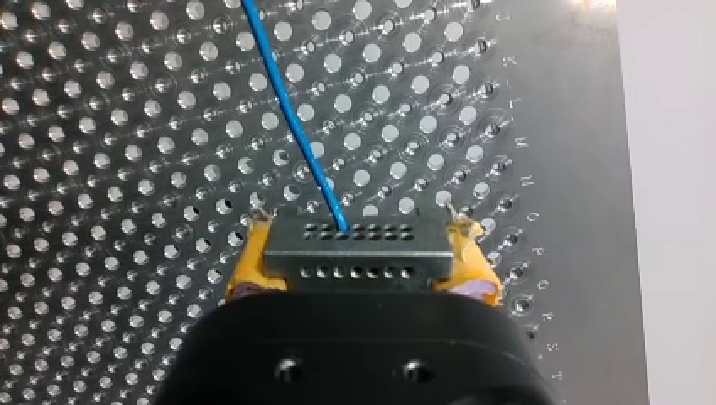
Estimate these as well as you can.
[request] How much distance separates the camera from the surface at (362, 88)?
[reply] 257 mm
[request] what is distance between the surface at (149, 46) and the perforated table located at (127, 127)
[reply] 46 mm
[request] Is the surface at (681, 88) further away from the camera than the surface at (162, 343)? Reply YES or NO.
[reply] NO
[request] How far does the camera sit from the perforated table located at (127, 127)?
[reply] 277 mm
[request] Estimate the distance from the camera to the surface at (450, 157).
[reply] 264 mm
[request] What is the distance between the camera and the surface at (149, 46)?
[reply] 262 mm
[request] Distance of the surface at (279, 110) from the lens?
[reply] 267 mm
